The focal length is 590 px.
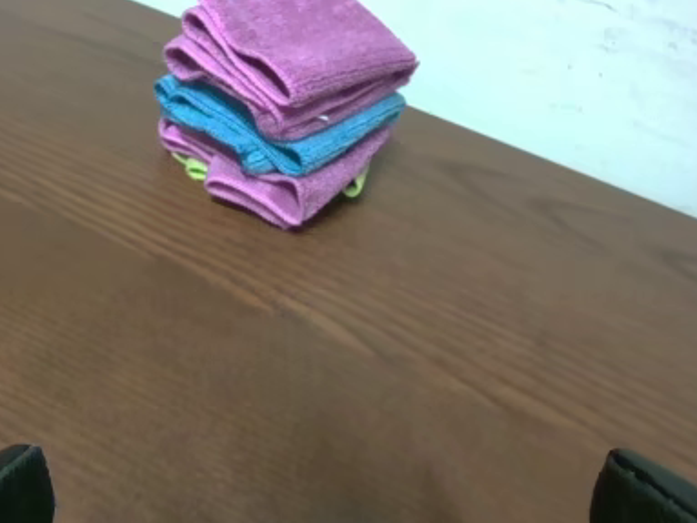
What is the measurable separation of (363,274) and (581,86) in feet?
1.139

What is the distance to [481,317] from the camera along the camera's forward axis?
0.384 m

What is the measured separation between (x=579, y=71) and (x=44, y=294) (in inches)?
20.26

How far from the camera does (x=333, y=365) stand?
31.8cm

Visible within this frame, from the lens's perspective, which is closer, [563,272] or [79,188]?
[79,188]

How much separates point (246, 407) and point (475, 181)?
0.323 m

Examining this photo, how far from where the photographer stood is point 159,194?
0.389 metres

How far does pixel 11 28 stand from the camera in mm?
515

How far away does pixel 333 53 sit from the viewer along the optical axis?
0.366 meters

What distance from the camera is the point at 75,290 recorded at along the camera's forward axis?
0.307 meters

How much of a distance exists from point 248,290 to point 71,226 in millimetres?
112

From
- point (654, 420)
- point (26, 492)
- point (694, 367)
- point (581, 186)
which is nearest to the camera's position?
point (26, 492)

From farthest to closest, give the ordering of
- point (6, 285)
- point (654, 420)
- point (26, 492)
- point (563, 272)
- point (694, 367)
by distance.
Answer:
point (563, 272) > point (694, 367) > point (654, 420) > point (6, 285) > point (26, 492)

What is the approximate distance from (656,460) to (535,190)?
275 mm

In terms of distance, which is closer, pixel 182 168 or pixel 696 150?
pixel 182 168

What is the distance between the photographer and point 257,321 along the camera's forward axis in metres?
0.327

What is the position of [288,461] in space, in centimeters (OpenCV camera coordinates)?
(-2.8, 9.1, 26.6)

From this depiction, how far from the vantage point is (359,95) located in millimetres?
391

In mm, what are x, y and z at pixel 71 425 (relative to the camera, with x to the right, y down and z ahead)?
(-120, 71, 249)

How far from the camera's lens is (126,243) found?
1.132 ft

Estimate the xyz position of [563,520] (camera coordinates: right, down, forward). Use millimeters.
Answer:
(102, 123, 284)

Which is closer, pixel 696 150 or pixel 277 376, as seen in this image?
pixel 277 376

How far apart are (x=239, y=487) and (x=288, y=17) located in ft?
0.910
